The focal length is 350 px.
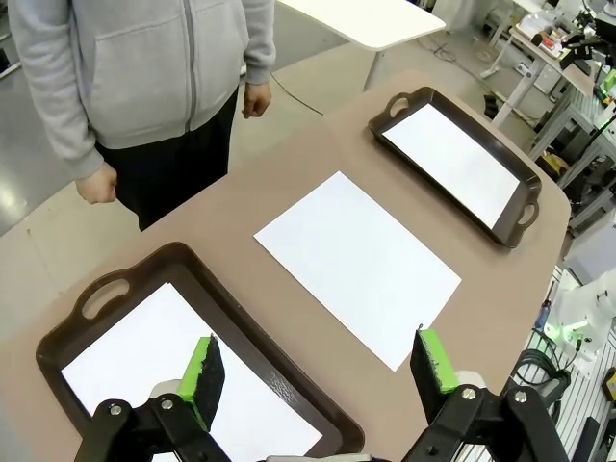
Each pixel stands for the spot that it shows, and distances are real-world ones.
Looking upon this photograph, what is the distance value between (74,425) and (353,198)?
22.15 inches

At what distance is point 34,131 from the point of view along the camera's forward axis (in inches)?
62.57

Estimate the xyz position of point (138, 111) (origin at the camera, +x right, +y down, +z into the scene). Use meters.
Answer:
(-0.285, -0.208, 0.523)

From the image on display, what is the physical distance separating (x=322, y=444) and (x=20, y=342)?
461 millimetres

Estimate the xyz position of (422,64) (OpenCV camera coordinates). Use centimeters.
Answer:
(103.7, -149.6, 271.8)

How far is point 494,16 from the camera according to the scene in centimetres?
373.9

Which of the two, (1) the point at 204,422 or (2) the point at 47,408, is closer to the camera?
(1) the point at 204,422

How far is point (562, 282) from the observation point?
78.3 cm

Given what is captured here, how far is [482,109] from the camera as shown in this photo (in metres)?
2.572

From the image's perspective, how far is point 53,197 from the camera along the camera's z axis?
1435 millimetres

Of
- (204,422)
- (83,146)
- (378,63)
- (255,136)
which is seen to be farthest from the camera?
(255,136)

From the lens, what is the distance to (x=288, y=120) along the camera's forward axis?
6.429 feet

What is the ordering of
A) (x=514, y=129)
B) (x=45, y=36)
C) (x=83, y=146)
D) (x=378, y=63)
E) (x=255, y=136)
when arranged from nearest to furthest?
(x=45, y=36) < (x=83, y=146) < (x=378, y=63) < (x=255, y=136) < (x=514, y=129)

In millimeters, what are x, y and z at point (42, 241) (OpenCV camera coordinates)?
(-1241, 39, 1318)

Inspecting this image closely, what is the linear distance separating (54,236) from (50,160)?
501 mm

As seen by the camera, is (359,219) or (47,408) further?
(359,219)

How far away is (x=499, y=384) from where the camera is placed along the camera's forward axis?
18.92 inches

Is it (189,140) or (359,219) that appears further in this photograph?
(189,140)

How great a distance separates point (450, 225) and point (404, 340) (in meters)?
0.251

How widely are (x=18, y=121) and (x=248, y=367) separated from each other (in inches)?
90.25

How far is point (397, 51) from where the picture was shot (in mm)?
2733

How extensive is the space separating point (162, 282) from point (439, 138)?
64.3cm

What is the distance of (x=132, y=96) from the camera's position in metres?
0.494
